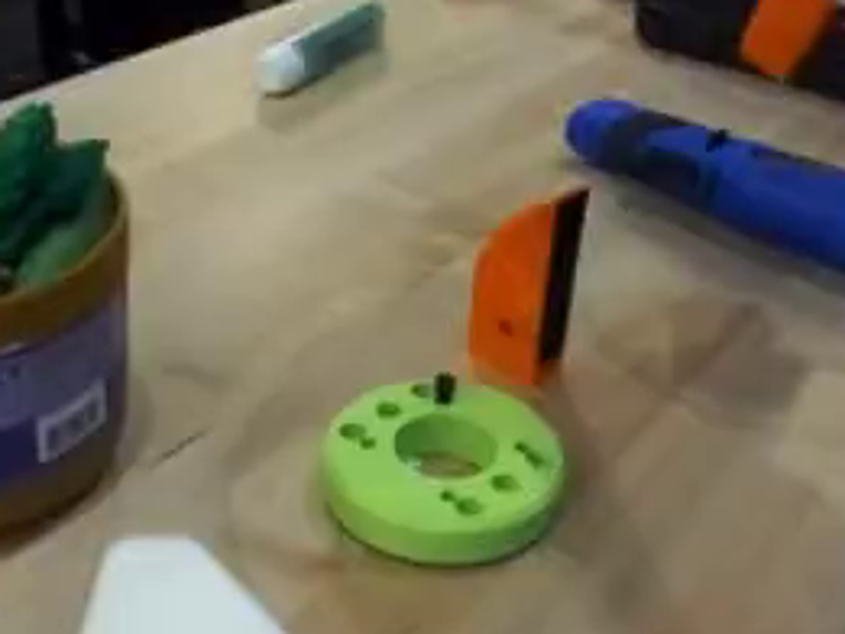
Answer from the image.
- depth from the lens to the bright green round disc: 0.454m.
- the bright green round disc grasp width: 0.087m.
